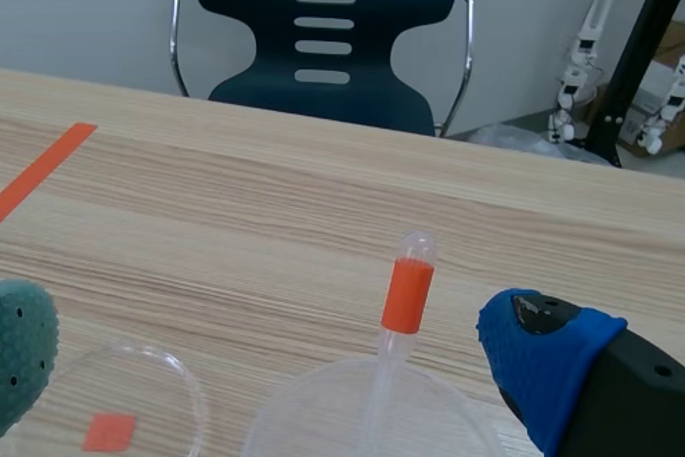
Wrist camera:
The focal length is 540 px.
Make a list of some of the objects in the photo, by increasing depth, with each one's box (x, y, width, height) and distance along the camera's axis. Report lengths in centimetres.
orange tape strip: [381, 258, 52, 77]; 15.3 cm
orange tape strip: [82, 414, 54, 39]; 25.5 cm
clear plastic bag: [468, 123, 142, 43]; 150.2 cm

